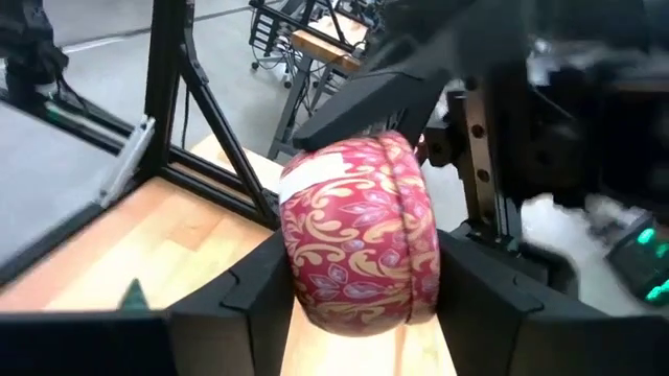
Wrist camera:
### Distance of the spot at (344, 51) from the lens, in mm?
about 1700 mm

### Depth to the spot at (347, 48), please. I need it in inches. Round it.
about 69 in

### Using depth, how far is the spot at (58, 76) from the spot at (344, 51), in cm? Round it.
about 133 cm

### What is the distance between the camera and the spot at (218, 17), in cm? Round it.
about 394 cm

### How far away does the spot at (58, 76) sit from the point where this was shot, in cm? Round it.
about 58 cm

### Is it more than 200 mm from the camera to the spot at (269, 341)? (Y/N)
N

